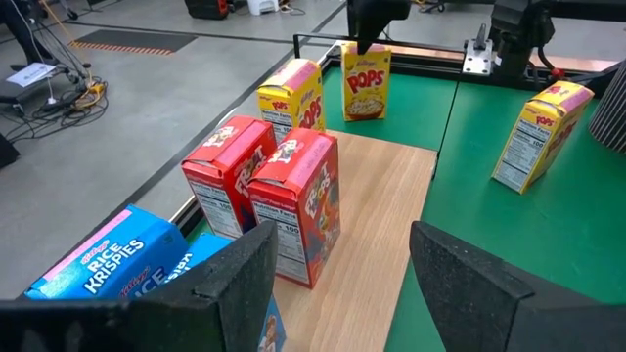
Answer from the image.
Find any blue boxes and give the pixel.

116,259

